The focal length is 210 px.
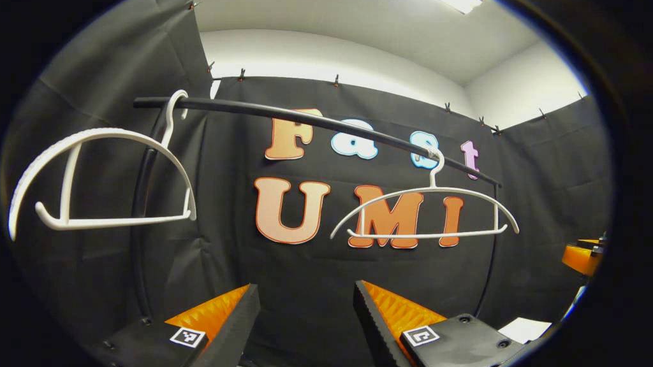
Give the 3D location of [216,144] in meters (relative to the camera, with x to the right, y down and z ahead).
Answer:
(-0.542, -0.227, 0.896)

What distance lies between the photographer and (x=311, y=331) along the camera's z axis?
76.7cm

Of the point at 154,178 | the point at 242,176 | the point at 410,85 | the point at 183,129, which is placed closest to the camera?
the point at 154,178

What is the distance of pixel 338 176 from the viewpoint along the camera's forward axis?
0.956 metres

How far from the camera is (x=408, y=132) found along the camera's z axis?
103.6cm

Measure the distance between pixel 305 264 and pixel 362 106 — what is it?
0.993m

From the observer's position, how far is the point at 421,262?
2.778 feet

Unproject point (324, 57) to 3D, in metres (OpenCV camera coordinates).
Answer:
(0.021, -1.347, 1.571)

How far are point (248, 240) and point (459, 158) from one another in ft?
4.001

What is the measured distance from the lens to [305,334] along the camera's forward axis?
29.85 inches

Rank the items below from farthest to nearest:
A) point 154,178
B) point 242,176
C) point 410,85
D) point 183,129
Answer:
1. point 410,85
2. point 242,176
3. point 183,129
4. point 154,178

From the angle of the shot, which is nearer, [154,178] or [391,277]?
[154,178]

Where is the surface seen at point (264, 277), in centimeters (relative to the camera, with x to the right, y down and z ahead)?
(-27.9, 49.9, 82.7)

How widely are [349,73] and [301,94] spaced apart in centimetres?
86.2

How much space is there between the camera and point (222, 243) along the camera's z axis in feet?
2.729

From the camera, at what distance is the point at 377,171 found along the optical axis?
3.230 feet

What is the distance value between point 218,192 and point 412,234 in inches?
38.01

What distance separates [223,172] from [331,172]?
1.711ft

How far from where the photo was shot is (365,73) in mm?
1642

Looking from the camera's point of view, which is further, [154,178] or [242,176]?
[242,176]

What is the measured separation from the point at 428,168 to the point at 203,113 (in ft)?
4.063

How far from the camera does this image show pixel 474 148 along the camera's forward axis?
3.162 ft

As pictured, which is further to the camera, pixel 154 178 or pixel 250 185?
pixel 250 185
